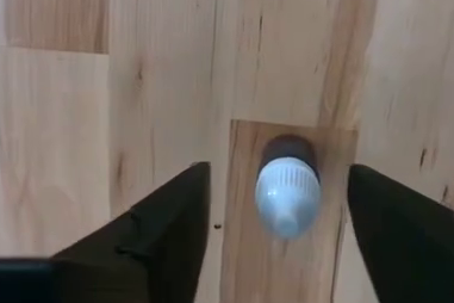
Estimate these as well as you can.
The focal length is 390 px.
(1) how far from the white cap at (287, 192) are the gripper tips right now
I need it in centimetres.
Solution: 0.9 centimetres
